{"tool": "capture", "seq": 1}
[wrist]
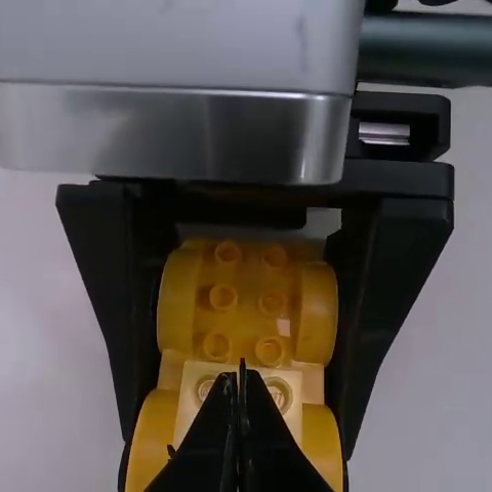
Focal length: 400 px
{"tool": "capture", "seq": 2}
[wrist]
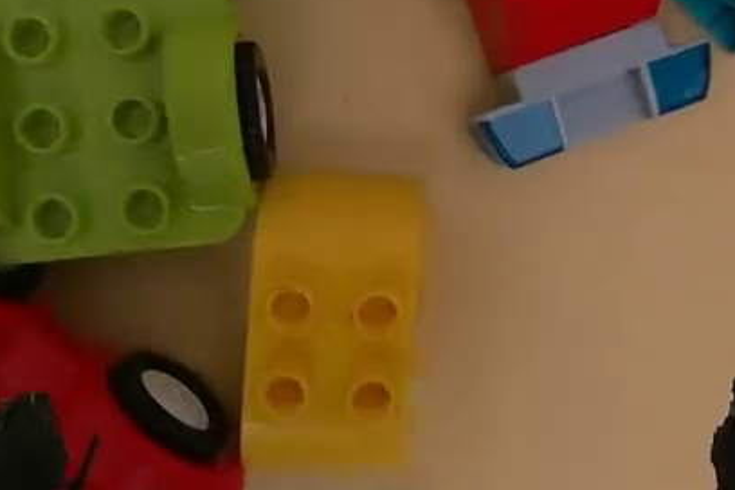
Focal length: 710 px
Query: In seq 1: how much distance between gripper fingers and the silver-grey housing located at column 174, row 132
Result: It measures 6.7 centimetres.
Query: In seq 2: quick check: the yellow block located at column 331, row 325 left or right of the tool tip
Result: The yellow block located at column 331, row 325? left.
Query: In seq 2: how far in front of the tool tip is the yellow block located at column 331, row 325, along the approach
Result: 3.9 centimetres along the approach axis.
